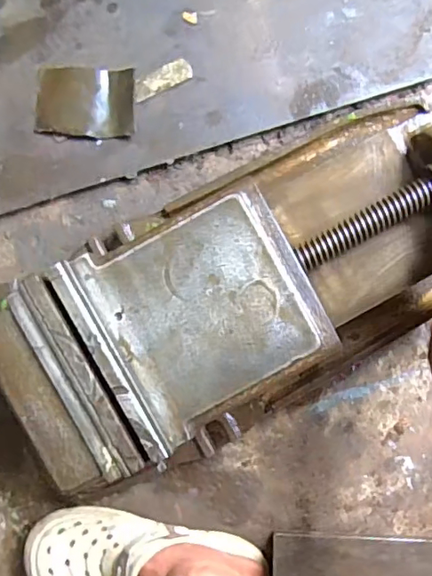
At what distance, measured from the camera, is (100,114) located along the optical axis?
64.0cm

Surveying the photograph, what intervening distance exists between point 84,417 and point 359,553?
327 mm

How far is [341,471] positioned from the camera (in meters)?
0.60

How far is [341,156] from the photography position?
55.2cm

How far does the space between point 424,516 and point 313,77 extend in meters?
0.52

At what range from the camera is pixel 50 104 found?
0.65m

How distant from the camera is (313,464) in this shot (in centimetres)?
60.2

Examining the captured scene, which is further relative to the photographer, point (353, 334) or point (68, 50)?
point (68, 50)

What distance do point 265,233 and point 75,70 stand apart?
0.32 metres

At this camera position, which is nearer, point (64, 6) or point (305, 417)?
point (305, 417)

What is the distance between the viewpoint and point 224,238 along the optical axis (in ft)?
1.62

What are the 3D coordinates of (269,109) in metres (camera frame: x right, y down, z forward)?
(0.062, -0.199, 0.622)

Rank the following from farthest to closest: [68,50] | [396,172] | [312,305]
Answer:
[68,50], [396,172], [312,305]

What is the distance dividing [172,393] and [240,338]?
0.08 m

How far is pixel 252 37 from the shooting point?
63.6 centimetres

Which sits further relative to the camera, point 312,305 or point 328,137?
point 328,137

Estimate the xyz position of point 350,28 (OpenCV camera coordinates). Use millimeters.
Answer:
(155, -295, 629)

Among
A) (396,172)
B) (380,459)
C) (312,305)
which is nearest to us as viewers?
(312,305)

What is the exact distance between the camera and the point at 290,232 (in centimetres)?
54.0

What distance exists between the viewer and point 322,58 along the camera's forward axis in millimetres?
627

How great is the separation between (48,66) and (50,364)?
357 millimetres

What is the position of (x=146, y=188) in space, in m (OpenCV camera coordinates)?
(-0.078, -0.112, 0.641)

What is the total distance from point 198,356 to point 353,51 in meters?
0.40
